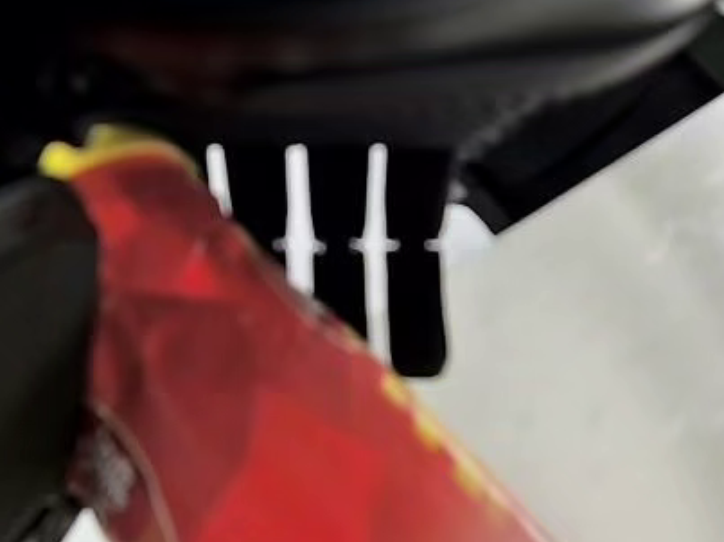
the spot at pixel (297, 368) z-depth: 96 mm
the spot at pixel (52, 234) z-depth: 70 mm
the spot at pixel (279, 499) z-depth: 88 mm
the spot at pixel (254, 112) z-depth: 73 mm
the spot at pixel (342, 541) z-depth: 89 mm
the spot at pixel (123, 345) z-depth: 86 mm
